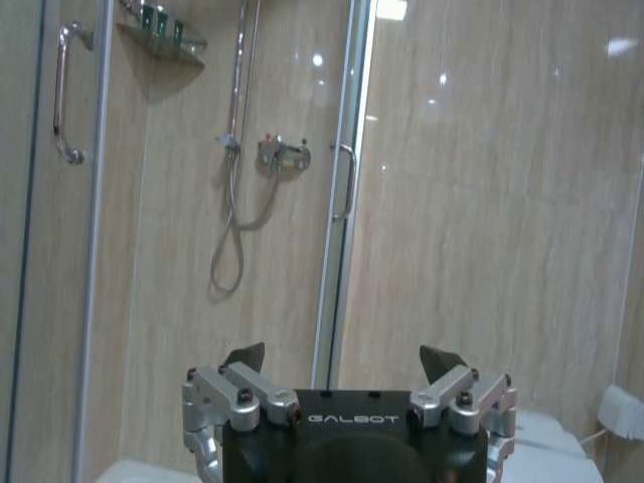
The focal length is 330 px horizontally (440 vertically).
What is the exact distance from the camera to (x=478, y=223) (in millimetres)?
1265

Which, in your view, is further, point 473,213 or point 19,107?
point 473,213

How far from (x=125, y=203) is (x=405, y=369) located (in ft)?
3.79

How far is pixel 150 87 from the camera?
128.0cm

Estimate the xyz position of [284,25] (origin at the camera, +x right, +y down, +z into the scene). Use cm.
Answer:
(-17.0, -63.4, 129.0)

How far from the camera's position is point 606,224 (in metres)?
1.25

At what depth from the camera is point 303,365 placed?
126.6 cm

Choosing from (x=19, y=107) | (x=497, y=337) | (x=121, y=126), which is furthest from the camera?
(x=497, y=337)

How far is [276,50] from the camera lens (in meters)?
1.29

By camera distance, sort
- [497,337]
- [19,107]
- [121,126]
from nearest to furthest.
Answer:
[19,107]
[121,126]
[497,337]

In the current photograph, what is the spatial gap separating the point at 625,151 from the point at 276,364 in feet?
4.81

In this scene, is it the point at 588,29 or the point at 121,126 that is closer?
the point at 121,126

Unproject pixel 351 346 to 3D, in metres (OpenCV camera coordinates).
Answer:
(0.094, 0.310, 1.277)

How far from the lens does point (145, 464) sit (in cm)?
128.1

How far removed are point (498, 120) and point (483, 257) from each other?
40.1 cm

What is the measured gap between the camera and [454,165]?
127.0cm

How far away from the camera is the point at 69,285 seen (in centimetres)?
99.8

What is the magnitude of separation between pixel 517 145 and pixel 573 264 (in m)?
0.40

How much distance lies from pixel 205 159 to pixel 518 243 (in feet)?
4.06

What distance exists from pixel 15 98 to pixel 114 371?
905 millimetres

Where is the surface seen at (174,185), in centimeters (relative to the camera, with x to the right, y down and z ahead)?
(-60.0, -16.2, 128.3)

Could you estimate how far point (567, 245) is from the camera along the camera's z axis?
49.26 inches

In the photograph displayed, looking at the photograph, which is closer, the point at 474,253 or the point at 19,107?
the point at 19,107
